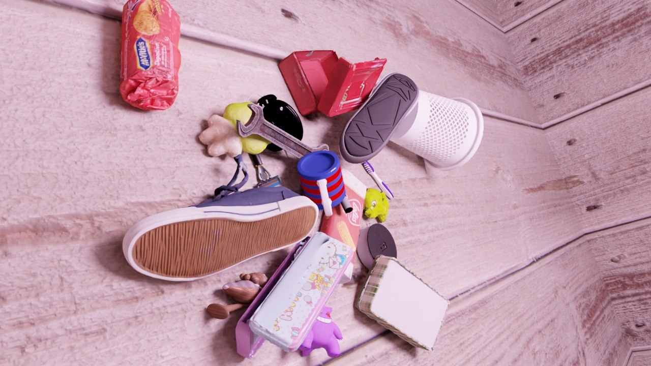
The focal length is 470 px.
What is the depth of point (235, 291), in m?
0.640
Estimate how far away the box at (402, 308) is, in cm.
90.4
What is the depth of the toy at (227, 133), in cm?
74.8
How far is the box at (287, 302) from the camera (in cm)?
68.2
